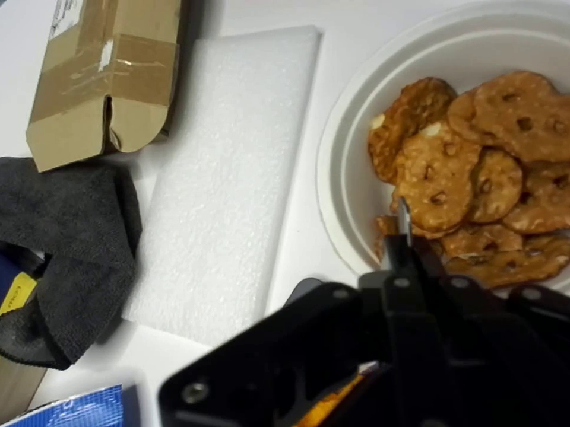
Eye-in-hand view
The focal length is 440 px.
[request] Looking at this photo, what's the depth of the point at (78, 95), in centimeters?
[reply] The camera sees the point at (78, 95) at a depth of 34.8 centimeters.
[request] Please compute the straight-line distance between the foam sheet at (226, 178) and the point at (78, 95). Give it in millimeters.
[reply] The vector from the foam sheet at (226, 178) to the point at (78, 95) has a length of 136 millimeters.
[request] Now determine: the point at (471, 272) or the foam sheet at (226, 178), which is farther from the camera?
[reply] Seen from the camera, of the point at (471, 272) and the foam sheet at (226, 178) the further one is the foam sheet at (226, 178).
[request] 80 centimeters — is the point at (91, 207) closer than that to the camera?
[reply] Yes
